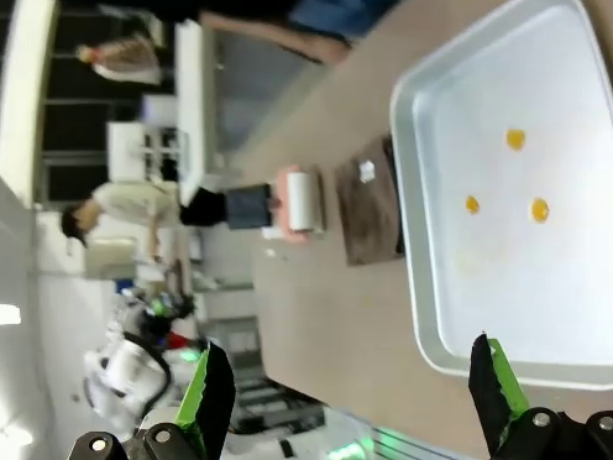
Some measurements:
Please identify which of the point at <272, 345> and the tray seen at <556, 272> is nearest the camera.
the tray seen at <556, 272>
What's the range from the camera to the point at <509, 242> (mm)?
422 mm
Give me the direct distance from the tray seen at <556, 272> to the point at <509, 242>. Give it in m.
0.065 m
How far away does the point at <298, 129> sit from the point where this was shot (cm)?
90.3 cm
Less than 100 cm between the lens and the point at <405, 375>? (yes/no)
yes
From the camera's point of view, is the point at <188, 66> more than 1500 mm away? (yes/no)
yes
